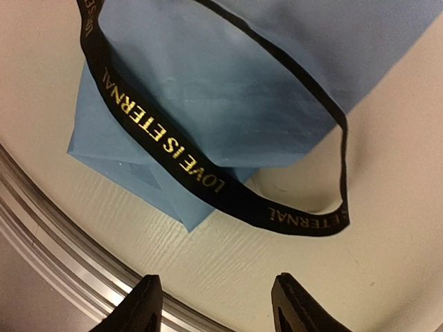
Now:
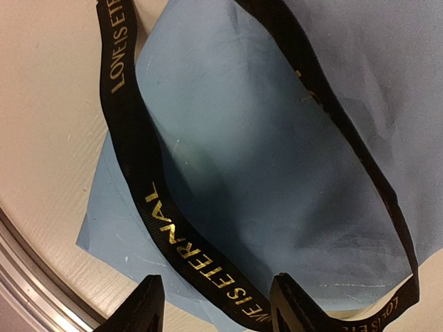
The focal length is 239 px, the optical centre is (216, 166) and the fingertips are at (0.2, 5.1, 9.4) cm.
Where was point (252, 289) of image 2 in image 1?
[183, 139]
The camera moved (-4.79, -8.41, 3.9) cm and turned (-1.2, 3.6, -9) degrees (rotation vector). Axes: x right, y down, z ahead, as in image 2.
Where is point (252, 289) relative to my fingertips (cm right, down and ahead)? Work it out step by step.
Same point in image 1: (183, 139)
Lens distortion: too large to triangulate
Estimated depth ≈ 10.3 cm
Right of the camera ≈ 1.7 cm
Down from the camera ≈ 5.9 cm
Offset = (right, down, depth) − fingertips = (1.7, 5.9, 10.3) − (0.2, 5.1, 9.4) = (1.5, 0.8, 0.9) cm
Between the fingers? maybe
